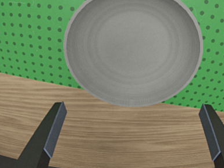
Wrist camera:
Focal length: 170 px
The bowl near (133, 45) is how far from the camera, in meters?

0.176

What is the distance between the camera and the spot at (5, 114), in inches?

11.7

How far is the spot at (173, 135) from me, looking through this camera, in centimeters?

28.2

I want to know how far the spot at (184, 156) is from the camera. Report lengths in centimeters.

33.3

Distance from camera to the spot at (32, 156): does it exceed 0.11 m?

nope

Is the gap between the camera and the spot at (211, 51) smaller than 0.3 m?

yep

